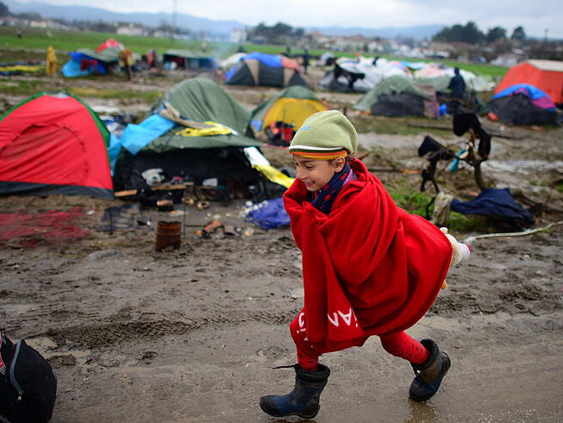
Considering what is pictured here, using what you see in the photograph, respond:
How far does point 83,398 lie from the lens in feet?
8.63

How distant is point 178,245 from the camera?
5693mm

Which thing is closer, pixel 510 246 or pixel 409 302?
pixel 409 302

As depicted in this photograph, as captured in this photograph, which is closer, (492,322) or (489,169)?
(492,322)

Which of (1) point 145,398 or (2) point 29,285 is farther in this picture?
(2) point 29,285

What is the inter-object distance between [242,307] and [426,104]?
19339 mm

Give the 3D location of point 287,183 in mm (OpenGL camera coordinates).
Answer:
(117, 546, -8258)

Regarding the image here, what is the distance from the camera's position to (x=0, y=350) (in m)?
2.28

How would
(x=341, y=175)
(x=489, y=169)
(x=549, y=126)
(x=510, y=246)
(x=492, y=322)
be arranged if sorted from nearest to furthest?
(x=341, y=175), (x=492, y=322), (x=510, y=246), (x=489, y=169), (x=549, y=126)

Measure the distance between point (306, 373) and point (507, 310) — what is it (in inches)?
106

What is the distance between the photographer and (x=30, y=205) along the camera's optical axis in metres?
6.96

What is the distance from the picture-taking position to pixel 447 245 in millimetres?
2325

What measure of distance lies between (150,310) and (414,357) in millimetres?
2242

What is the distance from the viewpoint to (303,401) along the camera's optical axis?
2.50 meters

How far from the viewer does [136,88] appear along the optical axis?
22.9 m

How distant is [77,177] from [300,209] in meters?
6.59

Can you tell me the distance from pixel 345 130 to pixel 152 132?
23.5 feet

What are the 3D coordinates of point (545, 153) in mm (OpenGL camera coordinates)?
(9409, 2078, -15132)

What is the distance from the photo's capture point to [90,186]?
7.59 m

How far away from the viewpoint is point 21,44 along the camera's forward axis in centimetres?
4002

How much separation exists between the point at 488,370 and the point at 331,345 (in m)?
1.69

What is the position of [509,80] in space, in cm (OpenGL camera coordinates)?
(1484, 852, -2767)

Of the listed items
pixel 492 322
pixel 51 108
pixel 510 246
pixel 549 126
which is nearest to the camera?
pixel 492 322
